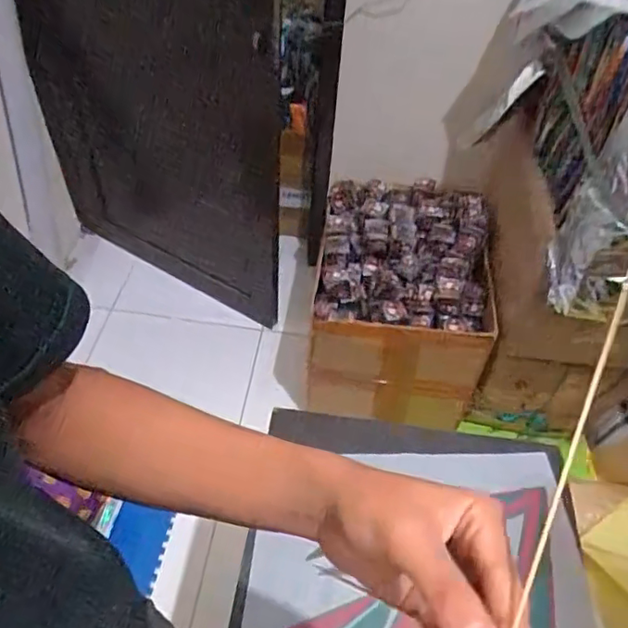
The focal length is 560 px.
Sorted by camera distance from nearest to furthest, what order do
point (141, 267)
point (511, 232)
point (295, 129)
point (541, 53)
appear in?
point (541, 53)
point (511, 232)
point (295, 129)
point (141, 267)

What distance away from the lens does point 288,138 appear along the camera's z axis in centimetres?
179.7

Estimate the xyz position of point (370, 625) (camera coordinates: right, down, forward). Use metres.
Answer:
(0.060, 0.331, 0.591)

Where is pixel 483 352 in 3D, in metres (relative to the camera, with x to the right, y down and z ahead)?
(0.398, 0.090, 1.312)

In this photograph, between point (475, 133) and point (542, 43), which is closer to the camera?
point (542, 43)

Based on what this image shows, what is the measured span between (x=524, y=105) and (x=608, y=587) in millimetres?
1132

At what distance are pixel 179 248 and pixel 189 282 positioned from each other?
124 mm

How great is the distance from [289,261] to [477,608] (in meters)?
2.08

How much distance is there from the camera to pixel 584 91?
3.710 ft

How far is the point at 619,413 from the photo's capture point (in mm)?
1464

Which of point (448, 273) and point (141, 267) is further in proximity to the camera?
point (141, 267)

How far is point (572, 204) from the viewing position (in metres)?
1.03

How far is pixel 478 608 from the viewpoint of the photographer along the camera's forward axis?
249 millimetres

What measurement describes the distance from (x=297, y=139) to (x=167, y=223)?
1.775ft

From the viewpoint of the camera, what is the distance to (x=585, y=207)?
0.97 metres

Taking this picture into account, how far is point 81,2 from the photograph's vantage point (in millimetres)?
1420

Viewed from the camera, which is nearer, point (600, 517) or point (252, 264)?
point (600, 517)

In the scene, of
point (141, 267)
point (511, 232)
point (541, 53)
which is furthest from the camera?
point (141, 267)

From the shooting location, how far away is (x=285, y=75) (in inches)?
68.90

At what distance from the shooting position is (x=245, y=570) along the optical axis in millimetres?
645

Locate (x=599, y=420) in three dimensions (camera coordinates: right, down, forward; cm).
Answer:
(76.3, 28.6, 148.9)

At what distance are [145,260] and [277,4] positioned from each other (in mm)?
1101

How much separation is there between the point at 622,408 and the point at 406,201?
796mm
